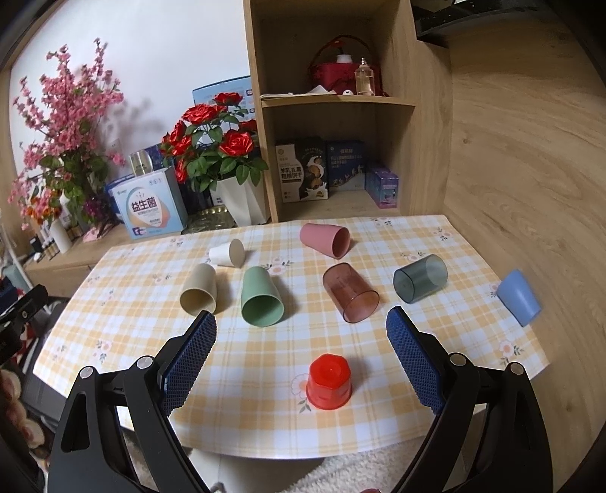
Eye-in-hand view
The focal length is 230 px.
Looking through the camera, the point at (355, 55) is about 0.602 m away.
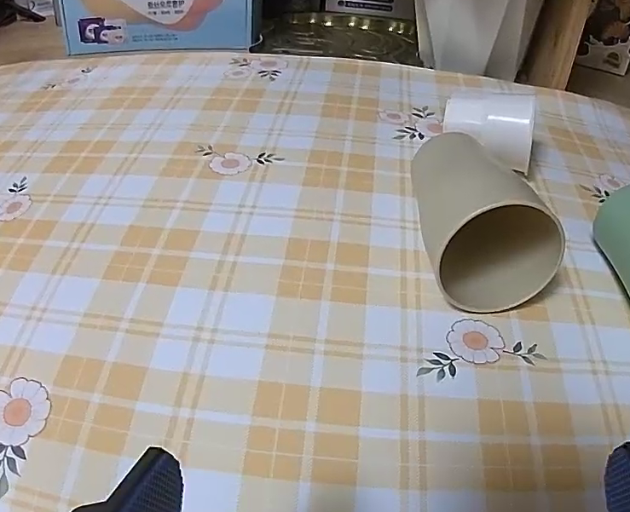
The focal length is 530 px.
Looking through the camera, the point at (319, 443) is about 0.220 m away.
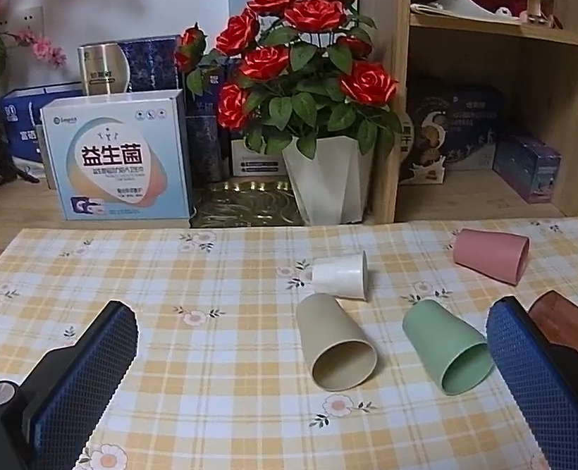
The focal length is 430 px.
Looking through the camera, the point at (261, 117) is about 0.617 m away.
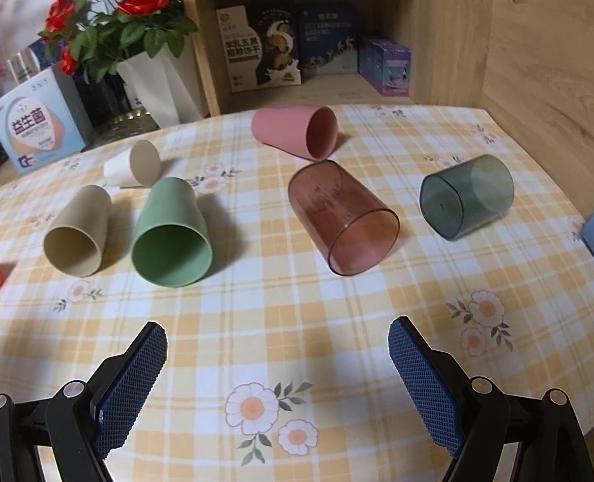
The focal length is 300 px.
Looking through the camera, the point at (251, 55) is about 0.607 m away.
